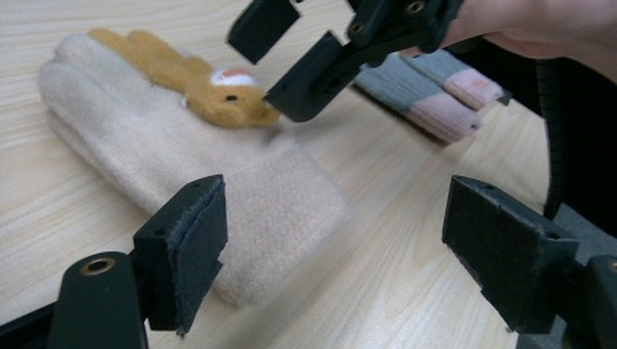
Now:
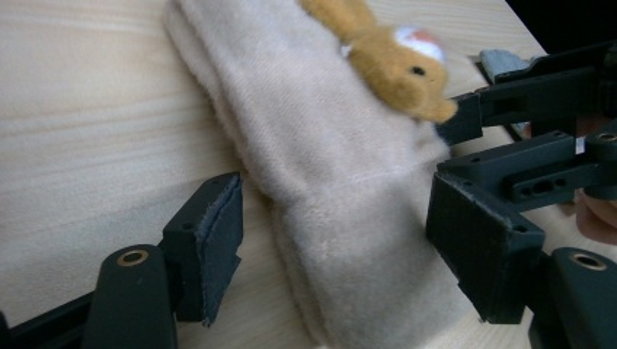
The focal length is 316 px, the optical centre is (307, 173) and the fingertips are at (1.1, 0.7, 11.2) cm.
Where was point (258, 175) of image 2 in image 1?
[146, 208]
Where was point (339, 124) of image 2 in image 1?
[189, 152]
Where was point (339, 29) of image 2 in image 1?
[180, 87]
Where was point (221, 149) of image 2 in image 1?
[125, 202]
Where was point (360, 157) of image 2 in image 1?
[212, 167]
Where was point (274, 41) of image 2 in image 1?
[125, 116]
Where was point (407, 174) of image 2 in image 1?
[259, 164]
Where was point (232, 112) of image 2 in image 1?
[111, 175]
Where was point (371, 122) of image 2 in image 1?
[213, 142]
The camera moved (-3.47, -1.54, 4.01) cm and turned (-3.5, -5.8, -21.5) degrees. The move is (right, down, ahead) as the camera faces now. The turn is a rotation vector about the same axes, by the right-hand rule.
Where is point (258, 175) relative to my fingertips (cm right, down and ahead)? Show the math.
In image 1: (146, 208)
Lens distortion: small
Corrected for the turn = (146, 208) rotated by (3.5, 5.8, 21.5) degrees = (186, 135)
Disparity in x = 186 − 258 = -72 px
Pixels from centre = 186 − 307 = -121 px
Depth = (focal length × move right − pixels from centre × move ahead) ÷ disparity = (316 × (-3.47) − (-121) × 4.01) ÷ (-72) = (-1096.52 − (-485.21)) ÷ (-72) = -611.31 ÷ (-72) = 8.5 cm
Right of the camera = (x − centre x) × depth ÷ focal length = (258 − 307) × 8.5 ÷ 316 = -1.3 cm
Down from the camera = (y − centre y) × depth ÷ focal length = (175 − 173) × 8.5 ÷ 316 = 0.1 cm
From the fingertips = (right, down, depth) − fingertips = (-1.3, 0.1, 8.5) − (1.1, 0.7, 11.2) = (-2.4, -0.6, -2.7) cm
If I closed now, would that point be between the fingertips? maybe
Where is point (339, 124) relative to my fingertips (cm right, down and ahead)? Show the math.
In image 1: (189, 152)
Lens distortion: small
Corrected for the turn = (189, 152) rotated by (3.5, 5.8, 21.5) degrees = (242, 99)
Disparity in x = 242 − 339 = -97 px
Pixels from centre = 242 − 307 = -65 px
Depth = (focal length × move right − pixels from centre × move ahead) ÷ disparity = (316 × (-3.47) − (-65) × 4.01) ÷ (-97) = (-1096.52 − (-260.65)) ÷ (-97) = -835.87 ÷ (-97) = 8.6 cm
Right of the camera = (x − centre x) × depth ÷ focal length = (339 − 307) × 8.6 ÷ 316 = 0.9 cm
Down from the camera = (y − centre y) × depth ÷ focal length = (124 − 173) × 8.6 ÷ 316 = -1.3 cm
From the fingertips = (right, down, depth) − fingertips = (0.9, -1.3, 8.6) − (1.1, 0.7, 11.2) = (-0.2, -2.0, -2.6) cm
If I closed now, would that point be between the fingertips? no
